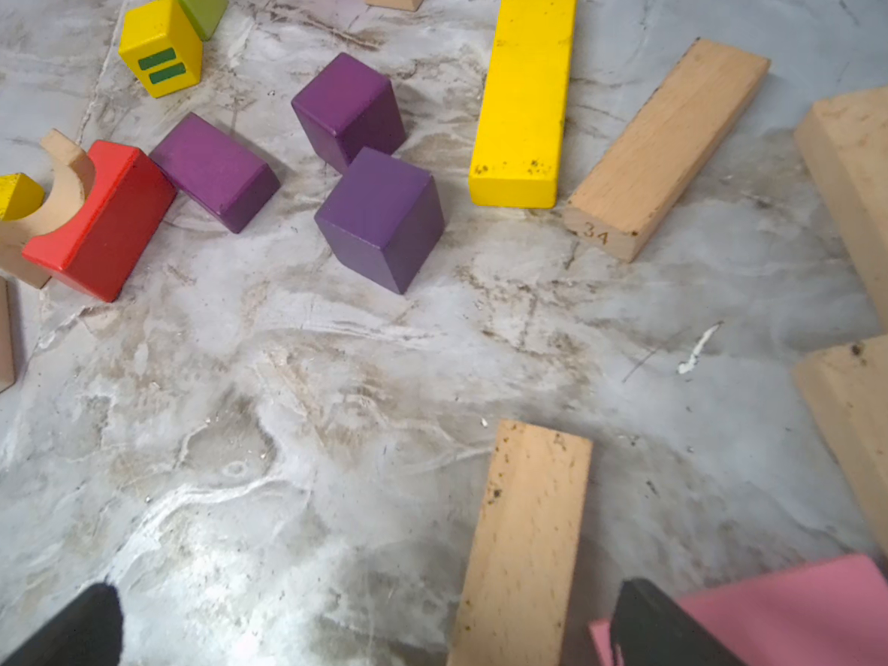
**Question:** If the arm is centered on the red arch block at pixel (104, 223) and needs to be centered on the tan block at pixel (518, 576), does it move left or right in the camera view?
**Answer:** right

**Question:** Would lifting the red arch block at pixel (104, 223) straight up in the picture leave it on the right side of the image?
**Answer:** no

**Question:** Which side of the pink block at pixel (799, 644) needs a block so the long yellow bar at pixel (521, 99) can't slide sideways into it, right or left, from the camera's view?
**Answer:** left

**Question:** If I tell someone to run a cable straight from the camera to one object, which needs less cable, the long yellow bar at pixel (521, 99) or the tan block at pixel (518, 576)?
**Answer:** the tan block

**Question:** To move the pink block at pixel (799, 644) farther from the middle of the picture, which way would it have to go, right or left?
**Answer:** right

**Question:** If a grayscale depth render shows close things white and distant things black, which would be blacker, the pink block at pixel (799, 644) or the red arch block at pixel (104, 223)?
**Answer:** the red arch block

